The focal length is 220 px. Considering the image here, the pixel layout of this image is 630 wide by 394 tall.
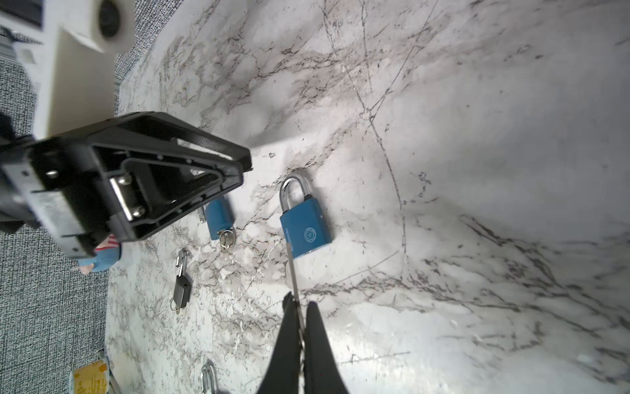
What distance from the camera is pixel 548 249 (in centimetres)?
9.7

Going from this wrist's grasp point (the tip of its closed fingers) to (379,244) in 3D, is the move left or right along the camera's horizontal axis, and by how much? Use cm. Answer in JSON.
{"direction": "right", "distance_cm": 4.9}

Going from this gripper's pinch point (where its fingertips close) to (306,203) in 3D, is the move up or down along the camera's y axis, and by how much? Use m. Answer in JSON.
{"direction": "up", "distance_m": 0.041}

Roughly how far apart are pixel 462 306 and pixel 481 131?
0.281 feet

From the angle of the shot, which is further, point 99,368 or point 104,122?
point 99,368

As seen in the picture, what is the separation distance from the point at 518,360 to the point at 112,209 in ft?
0.743

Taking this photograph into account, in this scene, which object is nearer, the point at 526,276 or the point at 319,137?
the point at 526,276

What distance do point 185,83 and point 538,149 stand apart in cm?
41.4

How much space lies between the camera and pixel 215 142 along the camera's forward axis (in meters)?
0.170

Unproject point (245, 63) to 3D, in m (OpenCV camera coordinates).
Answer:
(-0.068, -0.133, 0.250)

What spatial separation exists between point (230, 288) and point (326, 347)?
0.206 meters

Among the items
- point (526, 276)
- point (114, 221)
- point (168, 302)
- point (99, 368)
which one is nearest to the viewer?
point (526, 276)

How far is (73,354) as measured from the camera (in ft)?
1.944

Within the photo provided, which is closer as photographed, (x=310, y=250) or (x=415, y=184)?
(x=415, y=184)

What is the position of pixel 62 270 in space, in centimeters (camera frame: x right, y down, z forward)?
(-64.8, 20.3, 58.6)

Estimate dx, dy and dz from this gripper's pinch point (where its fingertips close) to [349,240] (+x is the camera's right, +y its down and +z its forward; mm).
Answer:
(32, -16, 63)

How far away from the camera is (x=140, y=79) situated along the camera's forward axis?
0.511 meters

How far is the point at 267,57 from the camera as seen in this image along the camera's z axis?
226 mm

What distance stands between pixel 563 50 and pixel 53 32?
0.237 meters

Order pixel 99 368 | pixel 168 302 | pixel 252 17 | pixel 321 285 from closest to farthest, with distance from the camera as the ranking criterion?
pixel 321 285 → pixel 252 17 → pixel 168 302 → pixel 99 368

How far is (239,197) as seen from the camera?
0.795 ft

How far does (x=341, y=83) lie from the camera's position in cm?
16.8

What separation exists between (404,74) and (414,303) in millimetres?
131

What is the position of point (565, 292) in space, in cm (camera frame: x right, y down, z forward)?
(11.0, 4.1, 9.3)

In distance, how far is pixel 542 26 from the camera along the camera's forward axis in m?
0.102

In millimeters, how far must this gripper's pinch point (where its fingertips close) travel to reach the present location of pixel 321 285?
79

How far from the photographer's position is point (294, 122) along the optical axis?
0.196m
